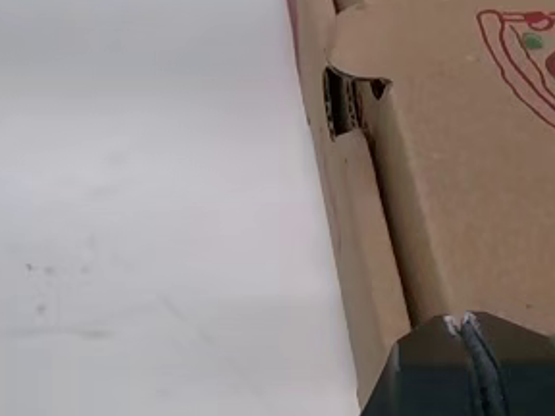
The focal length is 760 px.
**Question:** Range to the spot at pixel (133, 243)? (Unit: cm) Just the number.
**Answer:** 20.2

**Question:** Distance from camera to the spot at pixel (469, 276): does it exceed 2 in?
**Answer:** Yes.

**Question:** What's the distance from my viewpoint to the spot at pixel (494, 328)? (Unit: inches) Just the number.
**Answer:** 3.3

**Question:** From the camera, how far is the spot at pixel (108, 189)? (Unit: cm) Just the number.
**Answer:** 21.4

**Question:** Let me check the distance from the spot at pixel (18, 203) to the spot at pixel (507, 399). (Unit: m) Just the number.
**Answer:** 0.172

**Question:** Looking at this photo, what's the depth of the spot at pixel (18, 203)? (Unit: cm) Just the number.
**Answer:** 21.5

